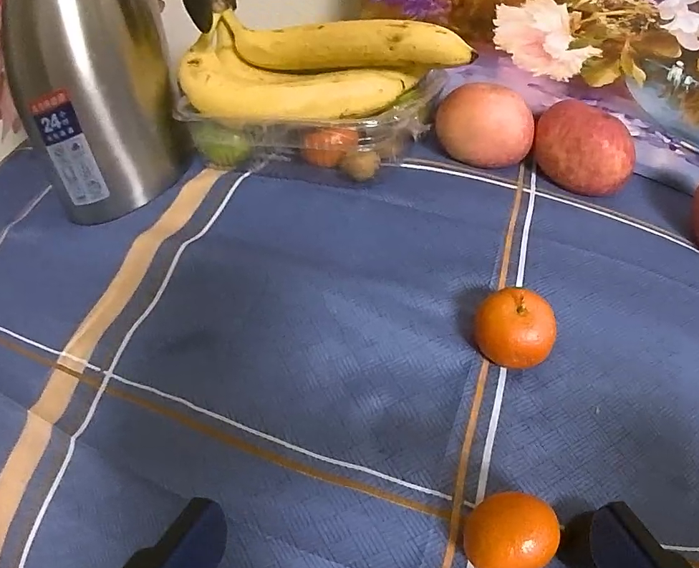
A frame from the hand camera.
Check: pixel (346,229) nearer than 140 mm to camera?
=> no
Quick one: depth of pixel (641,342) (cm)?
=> Its depth is about 20.2 cm.
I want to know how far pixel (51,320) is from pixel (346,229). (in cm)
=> approx 20.4 cm
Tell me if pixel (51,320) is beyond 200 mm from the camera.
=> yes
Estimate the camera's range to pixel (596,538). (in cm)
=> Looks like 8.5 cm.
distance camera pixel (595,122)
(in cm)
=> The depth is 26.2 cm.
